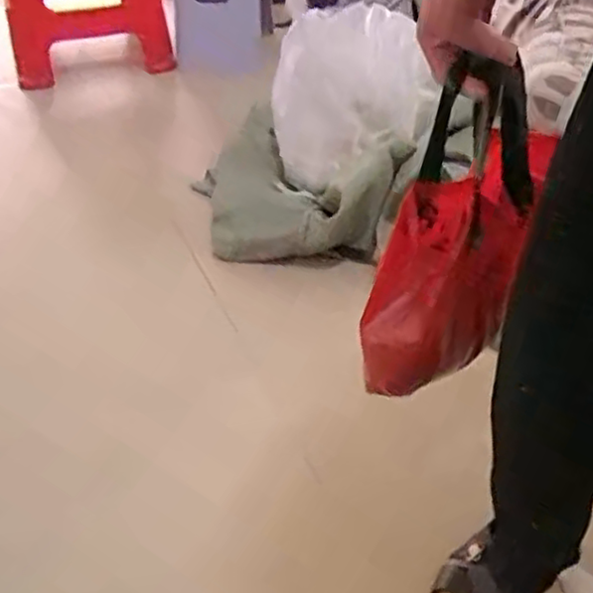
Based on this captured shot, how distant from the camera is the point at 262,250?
1121 millimetres

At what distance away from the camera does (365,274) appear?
114.5 cm

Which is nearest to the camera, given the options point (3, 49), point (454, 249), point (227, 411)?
point (454, 249)

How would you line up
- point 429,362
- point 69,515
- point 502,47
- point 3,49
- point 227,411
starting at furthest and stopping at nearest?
point 3,49
point 227,411
point 69,515
point 429,362
point 502,47

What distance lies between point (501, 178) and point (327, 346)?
1.912 feet

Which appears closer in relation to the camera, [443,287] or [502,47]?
[502,47]

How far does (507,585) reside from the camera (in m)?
0.62

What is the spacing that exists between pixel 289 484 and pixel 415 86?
2.290ft

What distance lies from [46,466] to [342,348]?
48.9cm

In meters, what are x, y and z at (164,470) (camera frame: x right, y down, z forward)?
(-0.196, 0.258, 1.014)

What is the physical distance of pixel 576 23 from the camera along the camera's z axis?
3.594 ft

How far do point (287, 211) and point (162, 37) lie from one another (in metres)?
0.83

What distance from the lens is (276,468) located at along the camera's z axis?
1118 millimetres

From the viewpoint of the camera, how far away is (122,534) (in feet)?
3.20

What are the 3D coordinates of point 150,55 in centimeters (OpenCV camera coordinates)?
(-38.1, -63.0, 178.5)

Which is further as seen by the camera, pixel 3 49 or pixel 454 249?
pixel 3 49

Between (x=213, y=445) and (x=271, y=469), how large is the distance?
0.12 m

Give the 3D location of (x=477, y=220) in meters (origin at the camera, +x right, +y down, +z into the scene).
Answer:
(0.158, -0.067, 0.599)

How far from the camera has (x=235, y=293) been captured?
108.6cm

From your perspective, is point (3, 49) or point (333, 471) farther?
point (3, 49)

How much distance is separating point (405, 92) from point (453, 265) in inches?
24.29

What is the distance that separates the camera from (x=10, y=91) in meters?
2.41

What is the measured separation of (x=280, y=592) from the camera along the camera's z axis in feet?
3.68
